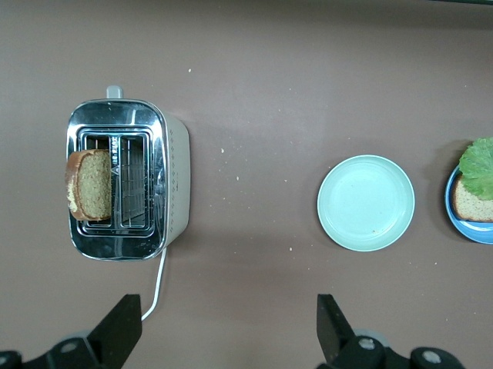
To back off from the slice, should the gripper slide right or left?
Right
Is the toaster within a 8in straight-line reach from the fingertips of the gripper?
No
